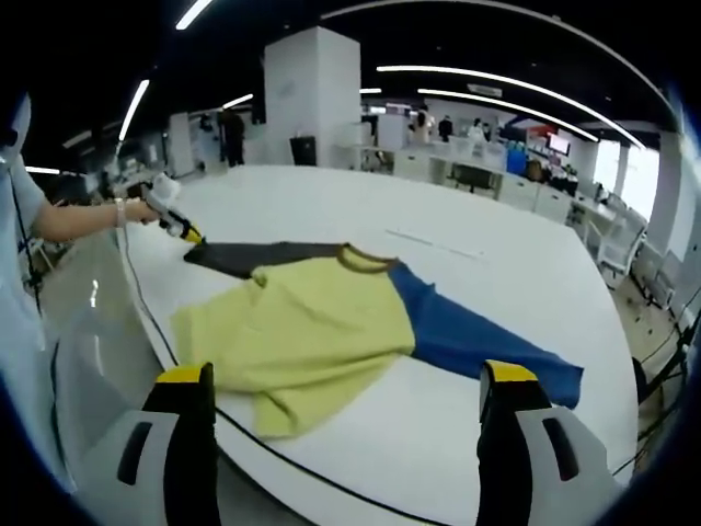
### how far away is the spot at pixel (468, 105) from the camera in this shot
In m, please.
4.923 meters

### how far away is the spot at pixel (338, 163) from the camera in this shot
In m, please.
3.034 meters

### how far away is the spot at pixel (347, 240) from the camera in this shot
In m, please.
0.565 meters

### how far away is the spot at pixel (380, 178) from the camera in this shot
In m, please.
1.100 meters

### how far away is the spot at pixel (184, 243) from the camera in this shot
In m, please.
0.578 meters

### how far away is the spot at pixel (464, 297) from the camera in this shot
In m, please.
0.387 meters

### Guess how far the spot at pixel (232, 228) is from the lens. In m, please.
0.647 meters

